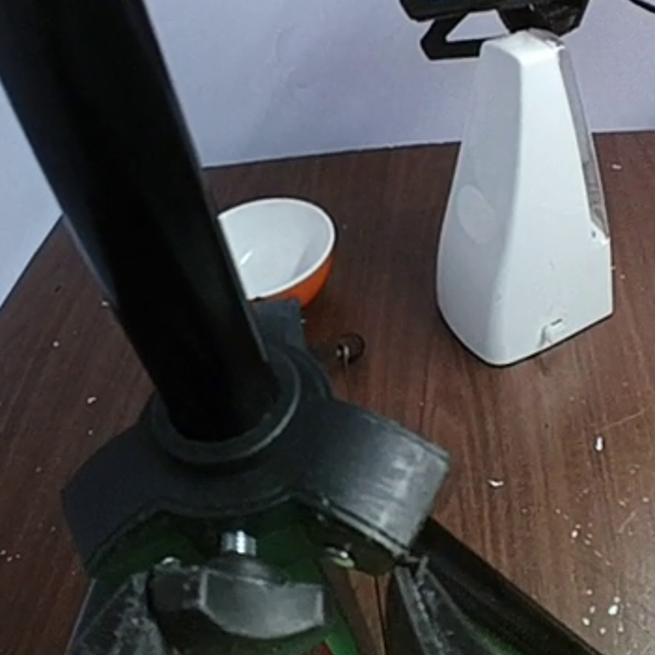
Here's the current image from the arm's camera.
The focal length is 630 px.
Do I correct left or right to get aligned with the music stand at (96, 146)?

Left

If I want the jaws centered on the music stand at (96, 146) vertically in the wrist view, how far up or down do I go?

Up by 7.2 centimetres

If I'm looking through this camera, how far away is the music stand at (96, 146)?

6.3 centimetres

